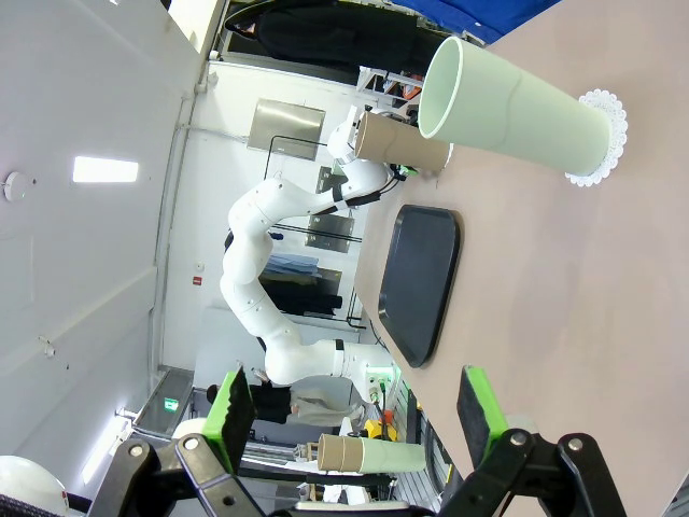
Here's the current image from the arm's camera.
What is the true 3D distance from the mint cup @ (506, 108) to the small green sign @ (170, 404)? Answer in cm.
508 cm

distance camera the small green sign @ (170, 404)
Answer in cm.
437 cm

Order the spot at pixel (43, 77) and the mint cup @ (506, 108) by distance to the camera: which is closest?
the mint cup @ (506, 108)

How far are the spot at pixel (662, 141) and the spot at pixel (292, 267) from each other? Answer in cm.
426 cm

